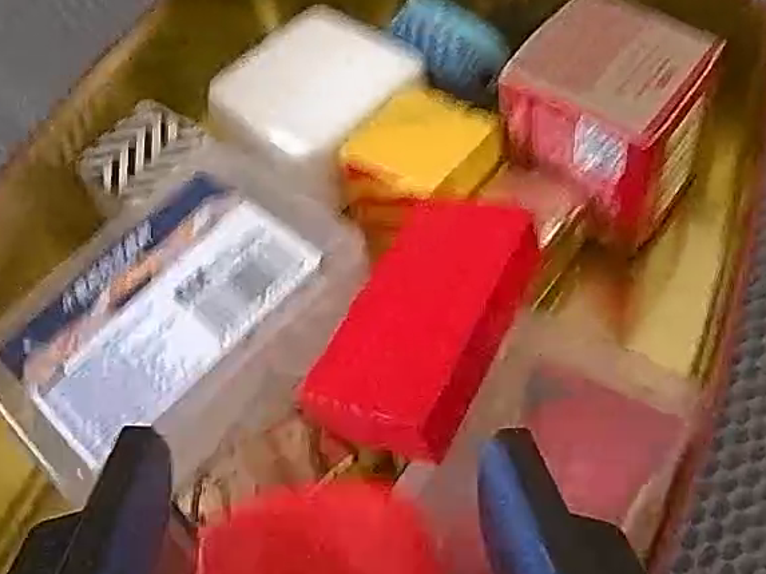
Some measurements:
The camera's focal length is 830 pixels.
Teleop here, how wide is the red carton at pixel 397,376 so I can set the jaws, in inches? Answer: Around 1.3 in.
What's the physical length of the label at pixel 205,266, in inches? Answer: Around 2.8 in.
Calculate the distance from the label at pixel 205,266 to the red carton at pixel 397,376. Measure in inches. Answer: Around 2.2 in.
